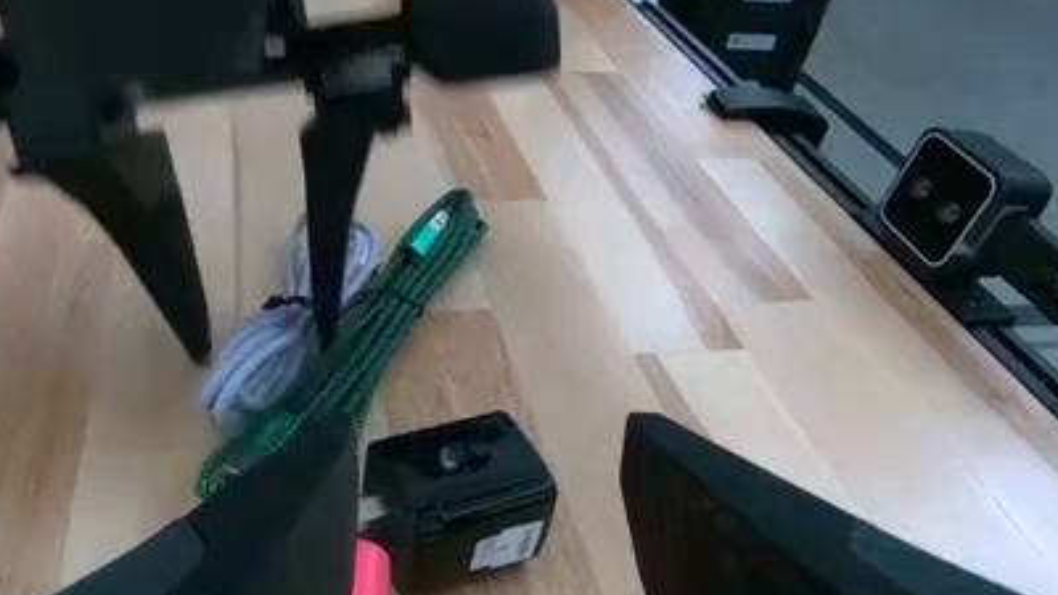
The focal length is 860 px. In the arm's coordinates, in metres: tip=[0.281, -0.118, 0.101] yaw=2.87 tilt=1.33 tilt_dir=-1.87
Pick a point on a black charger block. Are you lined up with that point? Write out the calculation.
Black charger block: pixel (464, 498)
Going straight down, the gripper lands: below the image
Error right in the image: about 0.009 m
Error up in the image: about 0.063 m
Image right, in the arm's axes = (cos(yaw), sin(yaw)) = (cos(2.87), sin(2.87)) = (-0.963, 0.268)
Image up, in the arm's axes = (-sin(yaw), cos(yaw)) = (-0.268, -0.963)
Move = error right * image right + error up * image up = 0.009 * (-0.963, 0.268) + 0.063 * (-0.268, -0.963) = (-0.026, -0.058) m
New position = tip + move = (0.281, -0.118) + (-0.026, -0.058) = (0.255, -0.176) m
Length of the move = sqrt((-0.026)^2 + (-0.058)^2) = 0.064 m
Lined up (within 0.02 m)? 0.064 >= 0.02, so no
